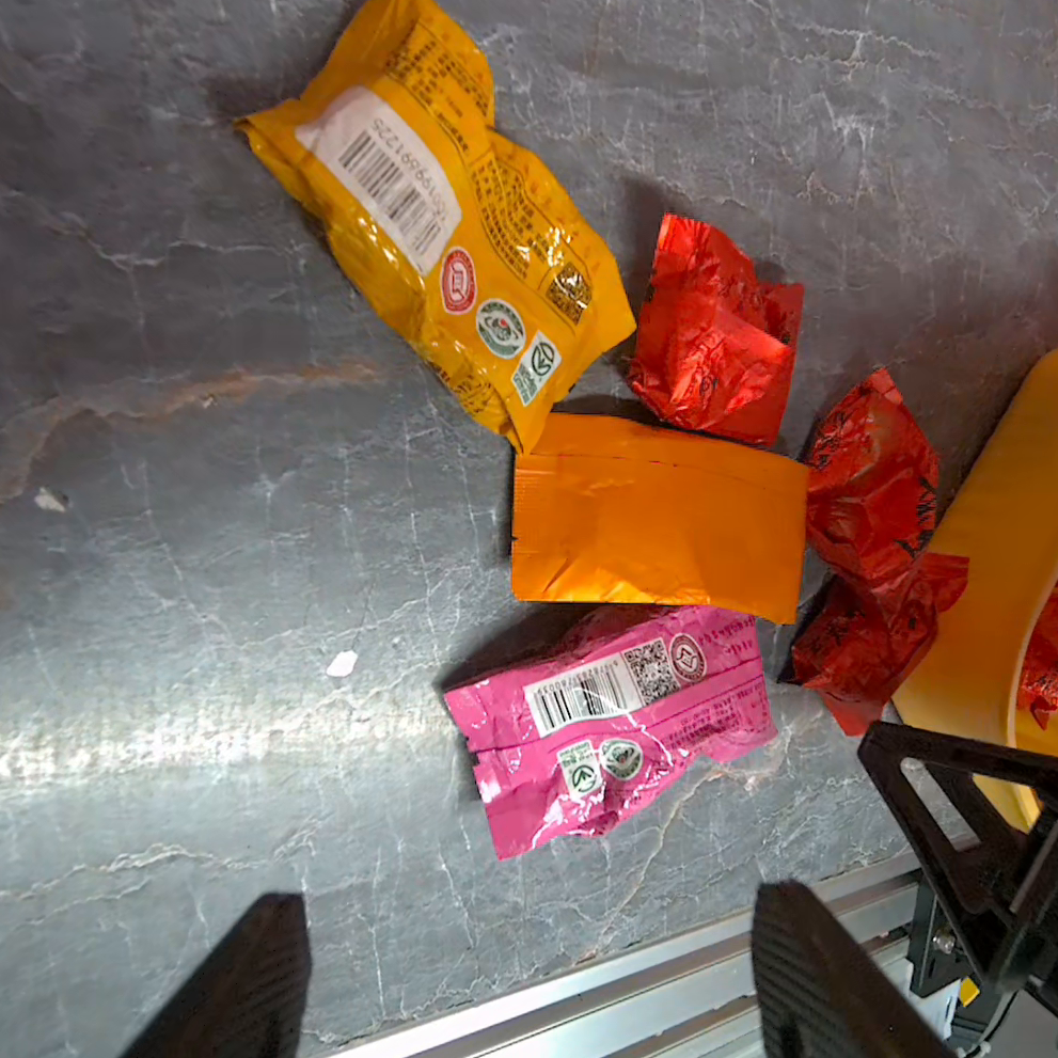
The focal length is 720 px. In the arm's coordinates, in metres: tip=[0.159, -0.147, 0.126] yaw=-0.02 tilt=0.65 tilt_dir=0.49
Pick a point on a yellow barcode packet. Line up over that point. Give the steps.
Yellow barcode packet: at (472, 255)
Spot straight below the gripper: (285, 653)
Error right in the picture ≈ 0.045 m
Error up in the picture ≈ 0.096 m
Picture right, in the arm's axes = (cos(yaw), sin(yaw)) = (cos(-0.02), sin(-0.02)) = (1.000, -0.020)
Picture up, in the arm's axes = (-sin(yaw), cos(yaw)) = (0.020, 1.000)
Move = error right × picture right + error up × picture up = 0.045 × (1.000, -0.020) + 0.096 × (0.020, 1.000) = (0.047, 0.095) m
New position = tip + move = (0.159, -0.147) + (0.047, 0.095) = (0.206, -0.052) m
Length of the move = √(0.047² + 0.095²) = 0.106 m
Lined up to begin with (within 0.02 m)? 0.106 ≥ 0.02, so no
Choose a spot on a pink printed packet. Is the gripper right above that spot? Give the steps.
Pink printed packet: at (586, 726)
Spot straight below the gripper: (285, 653)
Error right in the picture ≈ 0.080 m
Error up in the picture ≈ -0.030 m
Picture right, in the arm's axes = (cos(yaw), sin(yaw)) = (cos(-0.02), sin(-0.02)) = (1.000, -0.020)
Picture up, in the arm's axes = (-sin(yaw), cos(yaw)) = (0.020, 1.000)
Move = error right × picture right + error up × picture up = 0.080 × (1.000, -0.020) + (-0.030) × (0.020, 1.000) = (0.079, -0.032) m
New position = tip + move = (0.159, -0.147) + (0.079, -0.032) = (0.238, -0.179) m
Length of the move = √(0.079² + (-0.032)²) = 0.085 m
Lined up (within 0.02 m)? 0.085 ≥ 0.02, so no
